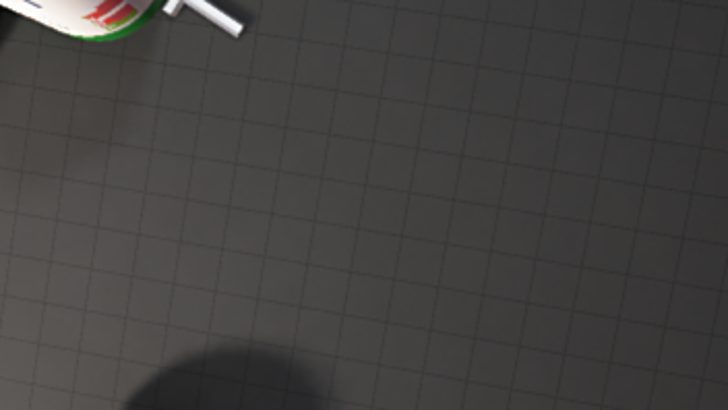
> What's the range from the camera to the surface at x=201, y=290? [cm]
about 34.9 centimeters
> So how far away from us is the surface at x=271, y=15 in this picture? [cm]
about 34.3 centimeters
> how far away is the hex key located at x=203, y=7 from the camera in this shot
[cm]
about 33.6 centimeters
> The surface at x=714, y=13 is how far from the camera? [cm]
about 34.9 centimeters
